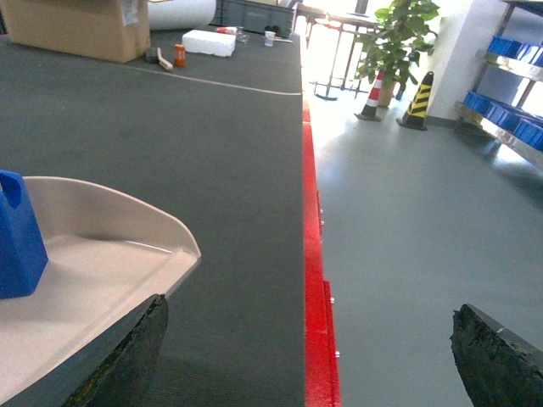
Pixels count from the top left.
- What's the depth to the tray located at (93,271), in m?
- The tray located at (93,271) sits about 0.286 m away.
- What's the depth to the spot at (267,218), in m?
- The spot at (267,218) sits about 0.633 m away.
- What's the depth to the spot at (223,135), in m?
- The spot at (223,135) sits about 0.930 m away.
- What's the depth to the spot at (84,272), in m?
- The spot at (84,272) sits about 0.284 m away.
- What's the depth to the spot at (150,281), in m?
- The spot at (150,281) sits about 0.276 m away.
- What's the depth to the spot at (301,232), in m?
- The spot at (301,232) sits about 0.610 m away.
